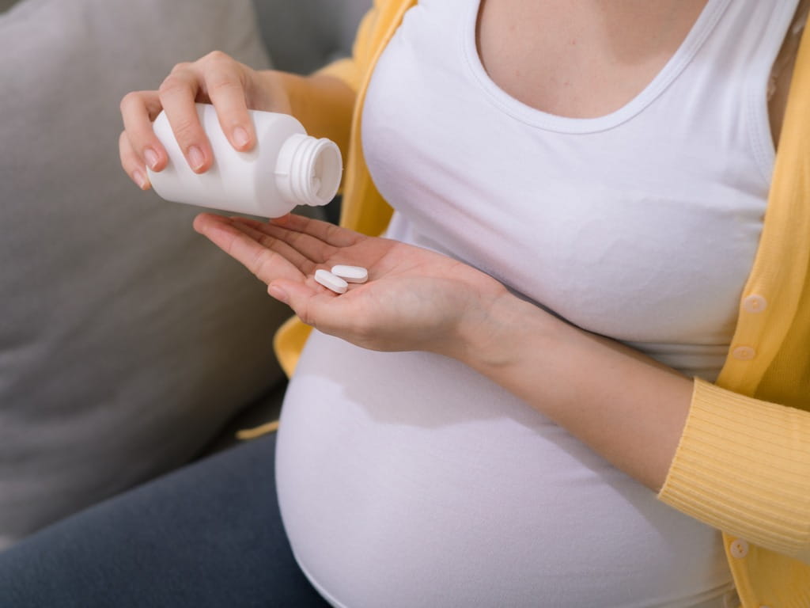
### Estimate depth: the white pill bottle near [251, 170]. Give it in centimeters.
59 centimeters

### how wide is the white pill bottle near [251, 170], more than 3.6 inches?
no

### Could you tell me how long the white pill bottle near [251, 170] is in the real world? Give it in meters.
0.10 meters

